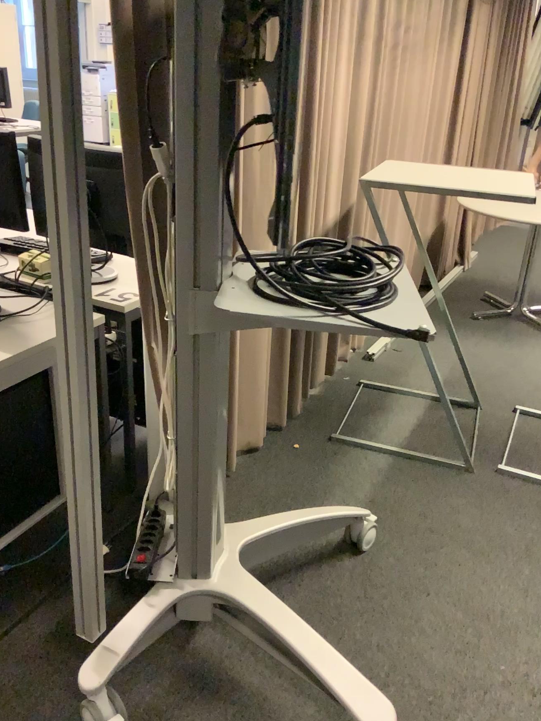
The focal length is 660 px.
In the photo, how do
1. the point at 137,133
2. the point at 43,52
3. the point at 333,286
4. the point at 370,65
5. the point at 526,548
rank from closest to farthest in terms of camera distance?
the point at 43,52 → the point at 333,286 → the point at 137,133 → the point at 526,548 → the point at 370,65

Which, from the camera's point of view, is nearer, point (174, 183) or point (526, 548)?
point (174, 183)

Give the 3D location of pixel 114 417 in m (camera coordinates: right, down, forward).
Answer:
(-0.57, 0.21, 2.42)

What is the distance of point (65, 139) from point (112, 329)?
995 mm

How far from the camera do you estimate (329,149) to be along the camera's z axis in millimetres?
2685

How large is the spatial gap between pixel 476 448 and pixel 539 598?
0.85 meters

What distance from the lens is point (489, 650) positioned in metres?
1.85

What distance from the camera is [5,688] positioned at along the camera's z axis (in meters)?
1.68

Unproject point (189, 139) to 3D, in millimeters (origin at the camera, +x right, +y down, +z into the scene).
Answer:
(-156, -426, 1273)

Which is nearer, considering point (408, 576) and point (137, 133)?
point (137, 133)

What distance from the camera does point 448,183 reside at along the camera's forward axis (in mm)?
2435

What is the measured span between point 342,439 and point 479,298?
7.37 feet

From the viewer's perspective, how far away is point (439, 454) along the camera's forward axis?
9.07 feet

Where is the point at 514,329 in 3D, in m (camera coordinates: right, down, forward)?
(1.54, -0.19, 4.19)

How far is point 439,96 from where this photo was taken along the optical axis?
4017 millimetres

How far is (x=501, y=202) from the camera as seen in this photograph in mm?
2340

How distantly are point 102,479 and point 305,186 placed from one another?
1361 millimetres

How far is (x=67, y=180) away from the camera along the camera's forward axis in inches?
43.3

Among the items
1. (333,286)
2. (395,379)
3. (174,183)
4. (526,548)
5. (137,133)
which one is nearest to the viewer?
(174,183)

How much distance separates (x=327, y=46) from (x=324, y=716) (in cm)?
217

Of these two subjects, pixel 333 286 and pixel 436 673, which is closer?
pixel 333 286

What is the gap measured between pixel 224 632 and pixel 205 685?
159mm

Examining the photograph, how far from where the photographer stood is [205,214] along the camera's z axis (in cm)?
133
